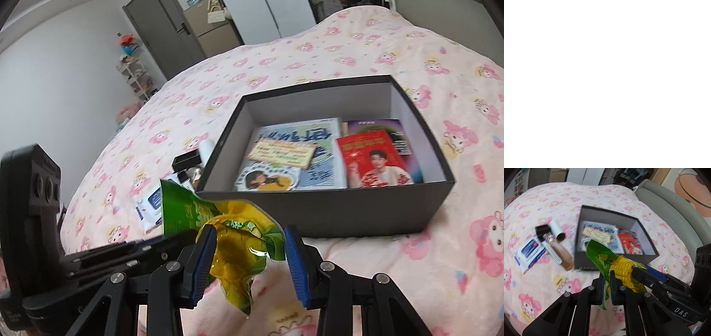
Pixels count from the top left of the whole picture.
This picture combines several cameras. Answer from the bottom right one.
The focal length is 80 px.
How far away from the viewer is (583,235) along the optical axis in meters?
0.266

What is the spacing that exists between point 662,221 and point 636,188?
0.871m

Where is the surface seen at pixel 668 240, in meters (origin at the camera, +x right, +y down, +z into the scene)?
(0.450, -0.086, 0.453)

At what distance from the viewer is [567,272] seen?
0.215m

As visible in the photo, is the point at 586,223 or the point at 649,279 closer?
the point at 649,279

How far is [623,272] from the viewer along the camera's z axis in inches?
4.65

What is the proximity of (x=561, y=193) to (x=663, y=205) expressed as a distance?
1.096 meters

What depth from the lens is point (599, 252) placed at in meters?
0.126

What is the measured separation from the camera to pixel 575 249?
0.523 feet

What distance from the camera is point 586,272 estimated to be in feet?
0.777

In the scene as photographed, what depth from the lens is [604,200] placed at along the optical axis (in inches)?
24.11

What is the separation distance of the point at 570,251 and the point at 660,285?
262 mm

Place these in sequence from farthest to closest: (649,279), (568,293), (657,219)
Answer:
(657,219)
(649,279)
(568,293)

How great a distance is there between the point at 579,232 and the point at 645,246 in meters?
0.286

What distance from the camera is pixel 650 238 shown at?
30.3cm

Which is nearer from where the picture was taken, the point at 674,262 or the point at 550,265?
the point at 550,265

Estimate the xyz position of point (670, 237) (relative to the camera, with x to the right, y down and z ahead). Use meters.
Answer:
(0.498, -0.117, 0.474)
